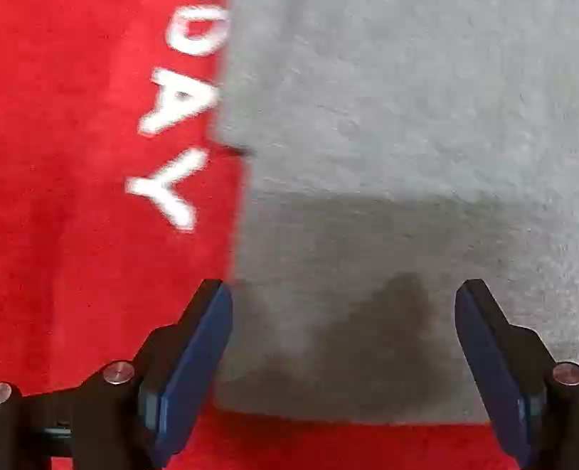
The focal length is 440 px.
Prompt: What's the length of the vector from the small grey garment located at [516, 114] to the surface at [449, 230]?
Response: 50 millimeters.

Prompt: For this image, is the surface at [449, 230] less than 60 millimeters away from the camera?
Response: No.

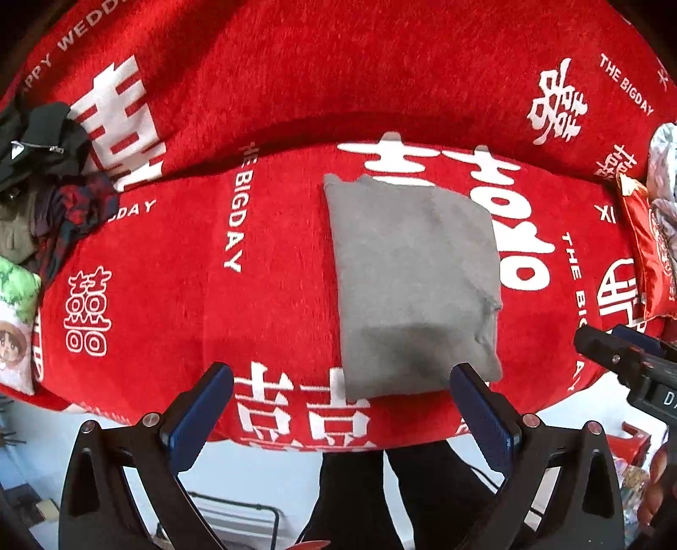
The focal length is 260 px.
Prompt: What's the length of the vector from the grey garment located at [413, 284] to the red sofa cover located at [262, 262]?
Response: 214 millimeters.

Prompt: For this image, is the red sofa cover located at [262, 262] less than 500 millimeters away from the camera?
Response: Yes.

